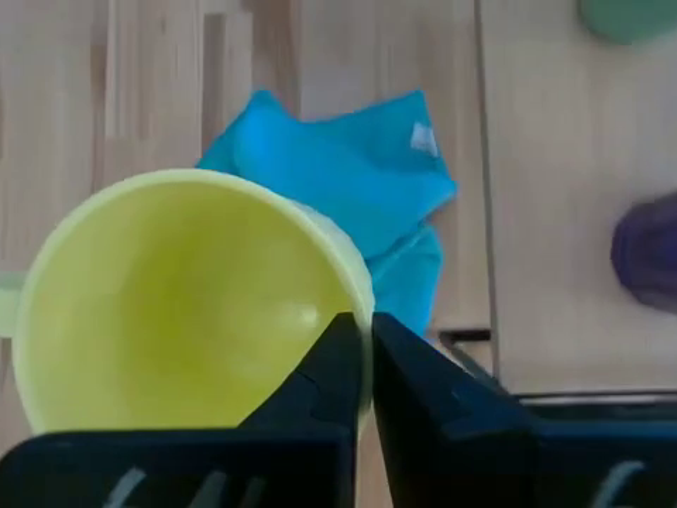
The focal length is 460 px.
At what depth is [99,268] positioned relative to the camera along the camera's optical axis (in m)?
0.114

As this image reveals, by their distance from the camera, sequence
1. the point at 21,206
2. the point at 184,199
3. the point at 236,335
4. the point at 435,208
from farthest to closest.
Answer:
the point at 21,206 → the point at 435,208 → the point at 236,335 → the point at 184,199

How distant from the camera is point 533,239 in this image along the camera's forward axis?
9.86 inches

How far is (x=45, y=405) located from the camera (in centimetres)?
10.1

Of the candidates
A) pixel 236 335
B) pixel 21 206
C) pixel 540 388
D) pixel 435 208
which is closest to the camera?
pixel 236 335

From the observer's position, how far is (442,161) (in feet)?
1.299

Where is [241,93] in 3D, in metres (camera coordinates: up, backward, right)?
(0.144, -0.408, -0.087)

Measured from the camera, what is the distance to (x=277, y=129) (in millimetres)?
360

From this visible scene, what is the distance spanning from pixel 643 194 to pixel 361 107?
0.761ft

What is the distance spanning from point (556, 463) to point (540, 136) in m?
0.251

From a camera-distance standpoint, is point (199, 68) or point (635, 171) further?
point (199, 68)

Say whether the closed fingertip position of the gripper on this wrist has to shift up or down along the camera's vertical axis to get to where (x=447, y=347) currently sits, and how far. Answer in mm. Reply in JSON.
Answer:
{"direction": "down", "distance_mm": 61}

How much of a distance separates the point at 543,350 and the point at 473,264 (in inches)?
6.23

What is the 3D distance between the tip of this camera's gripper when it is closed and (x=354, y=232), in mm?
239

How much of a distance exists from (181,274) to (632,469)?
124mm

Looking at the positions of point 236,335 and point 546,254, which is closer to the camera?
point 236,335

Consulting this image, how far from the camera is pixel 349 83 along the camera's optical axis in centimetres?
40.9

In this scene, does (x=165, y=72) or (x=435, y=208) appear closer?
(x=435, y=208)

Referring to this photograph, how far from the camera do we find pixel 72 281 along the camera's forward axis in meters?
0.109

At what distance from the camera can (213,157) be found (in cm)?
39.6

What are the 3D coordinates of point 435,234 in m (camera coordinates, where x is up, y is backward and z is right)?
(0.016, -0.384, 0.080)

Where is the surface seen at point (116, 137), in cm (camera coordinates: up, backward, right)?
(10.5, -40.6, -20.0)

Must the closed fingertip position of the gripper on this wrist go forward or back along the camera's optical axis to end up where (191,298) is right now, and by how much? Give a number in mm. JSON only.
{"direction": "forward", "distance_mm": 32}

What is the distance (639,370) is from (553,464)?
0.255 meters

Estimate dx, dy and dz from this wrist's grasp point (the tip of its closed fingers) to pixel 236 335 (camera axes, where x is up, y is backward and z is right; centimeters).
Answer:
(-0.8, -3.8, -4.0)

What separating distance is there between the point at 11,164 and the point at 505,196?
419mm

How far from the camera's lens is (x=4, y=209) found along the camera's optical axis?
1.315 ft
